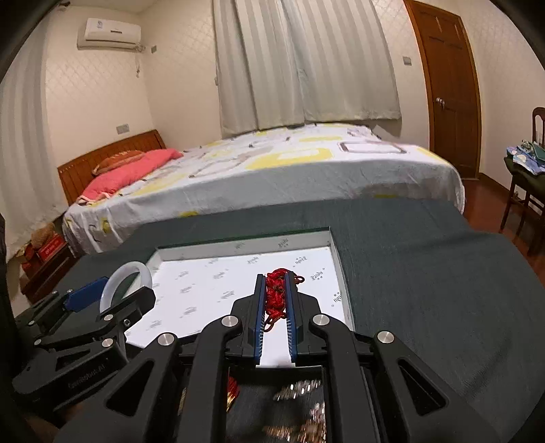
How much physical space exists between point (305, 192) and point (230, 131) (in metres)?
1.617

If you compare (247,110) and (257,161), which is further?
(247,110)

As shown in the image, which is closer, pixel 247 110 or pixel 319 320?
pixel 319 320

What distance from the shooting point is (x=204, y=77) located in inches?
62.74

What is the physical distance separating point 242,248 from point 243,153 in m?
0.692

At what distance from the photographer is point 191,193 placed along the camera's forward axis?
61.4 cm

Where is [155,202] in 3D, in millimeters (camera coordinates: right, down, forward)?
(-430, -95, 658)

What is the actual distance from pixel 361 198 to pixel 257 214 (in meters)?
0.259

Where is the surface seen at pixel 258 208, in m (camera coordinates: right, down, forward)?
(-0.046, -0.053, 0.543)

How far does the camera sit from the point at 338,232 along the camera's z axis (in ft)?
1.215

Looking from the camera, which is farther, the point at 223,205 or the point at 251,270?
the point at 223,205

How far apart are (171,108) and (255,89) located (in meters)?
1.004

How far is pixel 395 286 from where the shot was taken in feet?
0.750

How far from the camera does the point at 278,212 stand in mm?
499

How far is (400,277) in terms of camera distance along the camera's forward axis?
23.9cm

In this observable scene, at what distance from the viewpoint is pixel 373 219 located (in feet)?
1.265

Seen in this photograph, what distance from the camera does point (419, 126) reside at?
4.881ft

